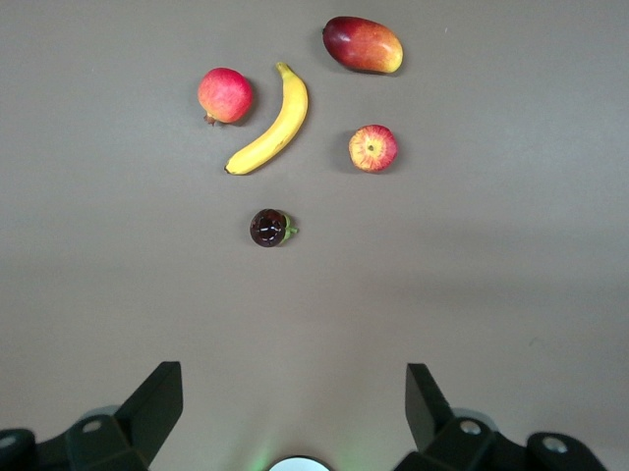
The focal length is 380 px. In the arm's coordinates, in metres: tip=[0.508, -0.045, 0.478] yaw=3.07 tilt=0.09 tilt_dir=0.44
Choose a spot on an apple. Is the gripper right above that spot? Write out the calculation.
Apple: at (371, 144)
Spot straight below the gripper: (334, 238)
Offset right in the image ≈ 0.059 m
Offset up in the image ≈ 0.145 m
Image right, in the arm's axes = (cos(yaw), sin(yaw)) = (cos(3.07), sin(3.07)) = (-0.997, 0.072)
Image up, in the arm's axes = (-sin(yaw), cos(yaw)) = (-0.072, -0.997)
Move = offset right · image right + offset up · image up = 0.059 · (-0.997, 0.072) + 0.145 · (-0.072, -0.997) = (-0.069, -0.140) m
Goal = tip + move = (0.508, -0.045) + (-0.069, -0.140) = (0.439, -0.185) m
Length of the move = √((-0.069)² + (-0.140)²) = 0.156 m
Lined up (within 0.02 m)? 0.156 ≥ 0.02, so no
